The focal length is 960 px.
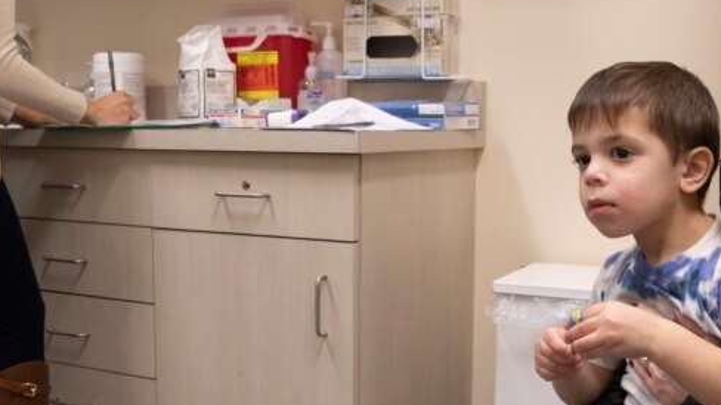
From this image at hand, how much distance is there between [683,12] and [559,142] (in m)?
0.37

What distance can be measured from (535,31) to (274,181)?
2.26 ft

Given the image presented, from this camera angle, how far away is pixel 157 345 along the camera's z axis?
1984mm

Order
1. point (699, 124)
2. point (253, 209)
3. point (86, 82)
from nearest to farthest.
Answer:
point (699, 124) < point (253, 209) < point (86, 82)

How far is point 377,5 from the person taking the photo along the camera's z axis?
2179mm

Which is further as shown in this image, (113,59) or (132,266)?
(113,59)

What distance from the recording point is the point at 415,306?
1.94 m

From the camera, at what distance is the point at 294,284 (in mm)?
1803

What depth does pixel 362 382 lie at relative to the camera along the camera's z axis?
5.83ft

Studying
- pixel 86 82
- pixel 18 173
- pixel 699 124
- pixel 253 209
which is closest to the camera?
pixel 699 124

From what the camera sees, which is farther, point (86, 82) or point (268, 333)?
point (86, 82)

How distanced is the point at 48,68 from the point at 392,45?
1.13m

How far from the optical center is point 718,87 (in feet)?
6.19

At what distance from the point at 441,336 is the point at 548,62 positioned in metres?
0.63

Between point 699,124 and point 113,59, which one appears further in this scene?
point 113,59

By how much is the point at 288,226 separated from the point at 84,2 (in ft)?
4.08

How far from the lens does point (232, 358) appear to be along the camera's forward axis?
1887mm

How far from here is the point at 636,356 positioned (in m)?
0.86

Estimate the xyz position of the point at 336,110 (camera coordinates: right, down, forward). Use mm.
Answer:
(-46, -175, 1826)

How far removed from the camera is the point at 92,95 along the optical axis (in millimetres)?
2439

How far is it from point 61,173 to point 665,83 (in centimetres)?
146

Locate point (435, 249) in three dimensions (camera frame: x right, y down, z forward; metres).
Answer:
(0.16, 0.10, 2.01)

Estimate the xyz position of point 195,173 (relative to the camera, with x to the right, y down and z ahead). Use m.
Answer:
(-0.32, -0.06, 1.90)
